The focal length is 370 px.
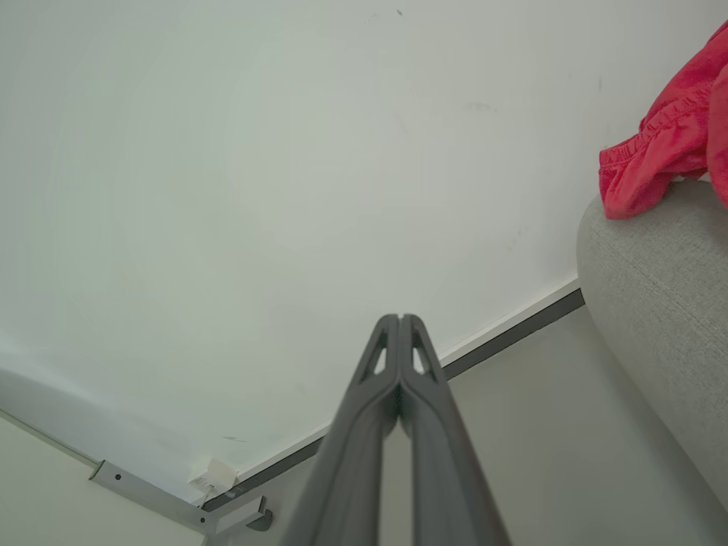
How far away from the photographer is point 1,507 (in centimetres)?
65.2

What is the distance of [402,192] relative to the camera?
0.614m

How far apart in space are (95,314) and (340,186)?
0.571 metres

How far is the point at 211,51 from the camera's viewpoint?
54.6 centimetres

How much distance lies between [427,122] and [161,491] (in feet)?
3.143

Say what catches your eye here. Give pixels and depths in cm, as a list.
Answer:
- seat (724, 365): 18.8 cm

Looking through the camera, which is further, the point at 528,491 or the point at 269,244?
the point at 269,244

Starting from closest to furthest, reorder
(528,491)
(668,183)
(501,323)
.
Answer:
(668,183) < (528,491) < (501,323)

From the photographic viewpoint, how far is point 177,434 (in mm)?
951

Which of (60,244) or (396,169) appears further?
(60,244)

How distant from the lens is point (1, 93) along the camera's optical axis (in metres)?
0.592

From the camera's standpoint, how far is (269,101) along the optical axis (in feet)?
1.869

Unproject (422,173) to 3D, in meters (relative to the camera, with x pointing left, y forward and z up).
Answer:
(-0.092, 0.597, 0.158)

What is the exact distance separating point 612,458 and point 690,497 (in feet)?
0.329

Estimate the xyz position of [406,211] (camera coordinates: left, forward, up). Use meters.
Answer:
(-0.071, 0.629, 0.103)

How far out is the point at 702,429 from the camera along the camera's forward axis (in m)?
0.208

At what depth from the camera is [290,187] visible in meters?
0.628

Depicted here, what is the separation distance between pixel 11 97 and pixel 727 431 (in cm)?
91.0
